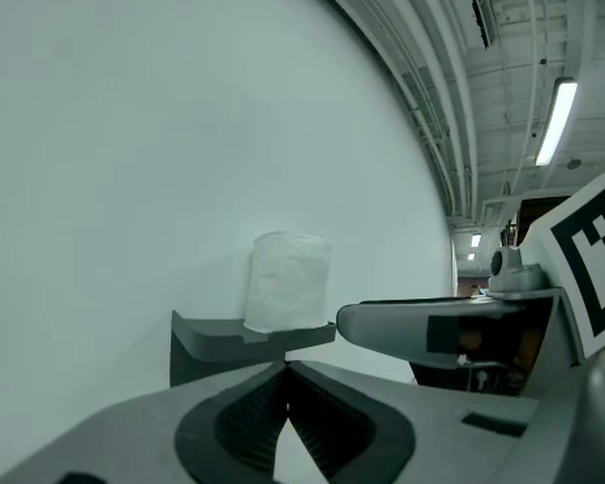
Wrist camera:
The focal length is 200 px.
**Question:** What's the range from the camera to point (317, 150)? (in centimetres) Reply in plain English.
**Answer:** Point (317, 150) has a depth from the camera of 41 cm.

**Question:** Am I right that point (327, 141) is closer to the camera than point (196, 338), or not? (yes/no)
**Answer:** No.

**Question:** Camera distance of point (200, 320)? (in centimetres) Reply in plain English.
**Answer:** The distance between the lens and point (200, 320) is 18 cm.

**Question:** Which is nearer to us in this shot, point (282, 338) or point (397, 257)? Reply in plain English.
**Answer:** When point (282, 338) and point (397, 257) are compared by distance to the camera, the closer is point (282, 338).

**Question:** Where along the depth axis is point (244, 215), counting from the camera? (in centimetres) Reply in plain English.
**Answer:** Measured from the camera, point (244, 215) is 26 cm away.

